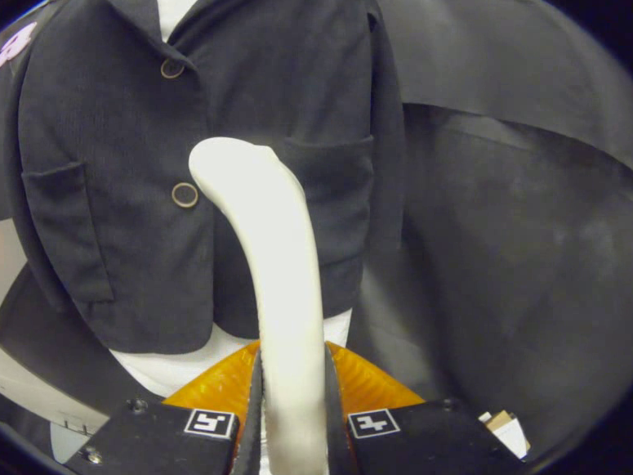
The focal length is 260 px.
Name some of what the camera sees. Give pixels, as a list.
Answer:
- dark jacket (226, 129)
- white garment steamer (279, 268)

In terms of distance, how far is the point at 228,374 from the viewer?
3.71 inches

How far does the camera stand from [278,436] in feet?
0.266

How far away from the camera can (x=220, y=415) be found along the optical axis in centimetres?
5.9

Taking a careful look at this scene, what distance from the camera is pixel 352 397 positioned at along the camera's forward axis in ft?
0.269
